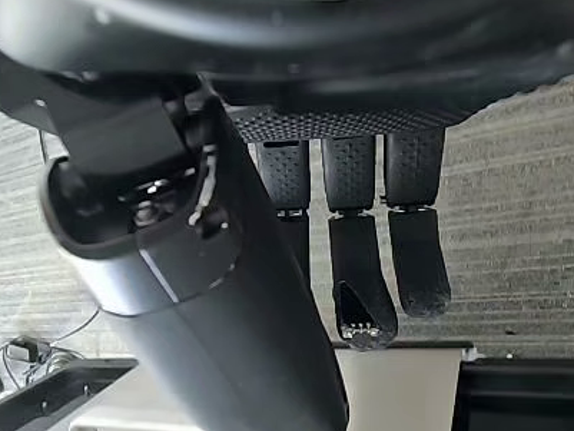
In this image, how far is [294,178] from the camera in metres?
0.144

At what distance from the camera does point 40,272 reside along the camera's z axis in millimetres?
1110

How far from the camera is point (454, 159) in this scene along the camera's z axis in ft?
2.104

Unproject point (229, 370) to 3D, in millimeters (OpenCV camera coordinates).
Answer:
(-10, 26, 71)

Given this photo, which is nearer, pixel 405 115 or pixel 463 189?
pixel 405 115

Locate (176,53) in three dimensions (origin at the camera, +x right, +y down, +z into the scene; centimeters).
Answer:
(-1.3, -1.9, 5.3)

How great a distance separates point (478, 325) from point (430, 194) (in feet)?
1.982

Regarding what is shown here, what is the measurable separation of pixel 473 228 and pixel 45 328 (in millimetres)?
1094

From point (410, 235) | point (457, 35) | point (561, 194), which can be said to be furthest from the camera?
point (561, 194)

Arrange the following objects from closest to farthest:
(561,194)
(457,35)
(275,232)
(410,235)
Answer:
1. (457,35)
2. (275,232)
3. (410,235)
4. (561,194)

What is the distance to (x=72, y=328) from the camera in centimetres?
109.8

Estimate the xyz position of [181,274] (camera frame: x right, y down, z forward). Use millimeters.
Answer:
(-15, 8, 62)

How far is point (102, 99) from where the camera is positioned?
0.195ft

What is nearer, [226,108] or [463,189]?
[226,108]

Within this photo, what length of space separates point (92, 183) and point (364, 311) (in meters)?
0.101

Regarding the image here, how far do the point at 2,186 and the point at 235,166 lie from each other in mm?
1263

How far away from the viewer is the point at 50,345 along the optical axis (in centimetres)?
115.1

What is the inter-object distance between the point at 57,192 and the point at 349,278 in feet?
0.322

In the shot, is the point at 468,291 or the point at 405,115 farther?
the point at 468,291

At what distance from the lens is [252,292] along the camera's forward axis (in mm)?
69

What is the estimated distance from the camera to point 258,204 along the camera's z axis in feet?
0.236

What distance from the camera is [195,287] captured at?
6.3cm
